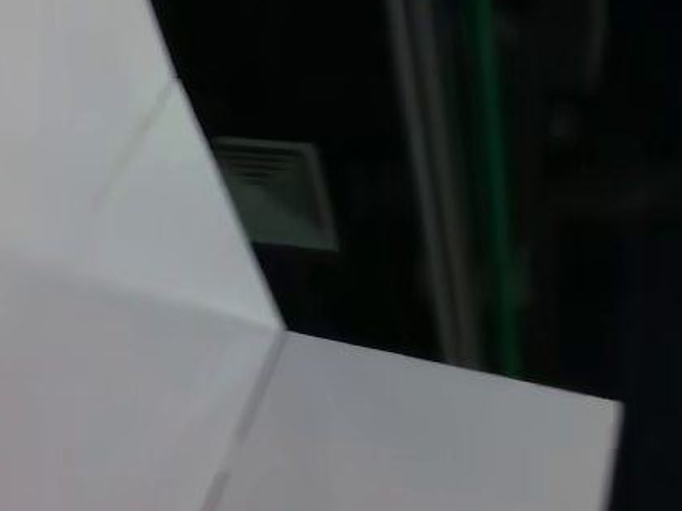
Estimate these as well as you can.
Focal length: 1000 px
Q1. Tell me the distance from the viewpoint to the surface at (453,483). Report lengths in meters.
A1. 1.03 meters.

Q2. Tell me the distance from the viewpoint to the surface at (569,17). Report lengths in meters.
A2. 2.25 meters.

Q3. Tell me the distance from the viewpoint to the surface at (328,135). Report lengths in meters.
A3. 2.64 meters.

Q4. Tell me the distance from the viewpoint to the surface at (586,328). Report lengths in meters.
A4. 3.10 meters.

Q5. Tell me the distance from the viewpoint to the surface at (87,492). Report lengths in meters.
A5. 0.82 meters.

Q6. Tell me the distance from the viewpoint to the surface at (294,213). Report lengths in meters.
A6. 2.90 meters.

